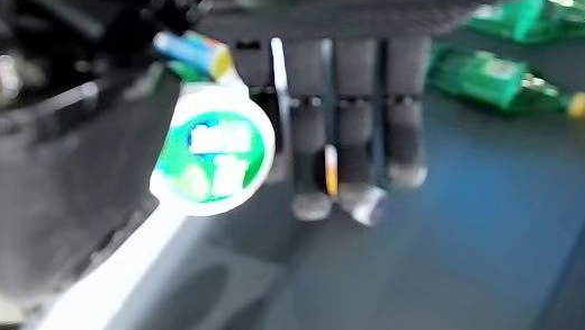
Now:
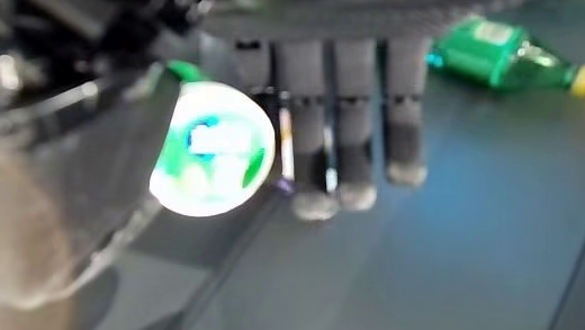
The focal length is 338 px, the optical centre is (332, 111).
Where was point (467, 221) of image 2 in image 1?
[479, 224]
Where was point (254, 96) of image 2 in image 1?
on the gripper
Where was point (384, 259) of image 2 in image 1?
[413, 254]
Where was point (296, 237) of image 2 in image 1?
[345, 238]
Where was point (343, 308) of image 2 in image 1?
[383, 291]
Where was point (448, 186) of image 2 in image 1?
[463, 196]
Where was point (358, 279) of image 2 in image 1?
[393, 270]
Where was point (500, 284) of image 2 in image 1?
[504, 273]
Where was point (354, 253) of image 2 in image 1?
[390, 250]
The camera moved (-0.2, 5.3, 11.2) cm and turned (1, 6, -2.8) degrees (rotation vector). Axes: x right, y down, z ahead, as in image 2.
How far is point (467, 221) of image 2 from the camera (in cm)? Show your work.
In image 1: (479, 224)
Lens distortion: small
Without the rotation = (479, 224) rotated by (-1, -6, 2.8) degrees = (434, 232)
Shift in x = 434 - 467 = -33 px
Pixels from centre = 434 - 332 = 102 px
Depth = (focal length * move right - pixels from centre * move ahead) / shift = (338 * (-0.2) - 102 * 11.2) / (-33) = (-67.6 - 1142.4) / (-33) = -1210 / (-33) = 36.7 cm
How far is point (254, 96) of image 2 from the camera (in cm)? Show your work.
In image 1: it moves with the camera, so can't triangulate
Estimated depth: about 14.8 cm
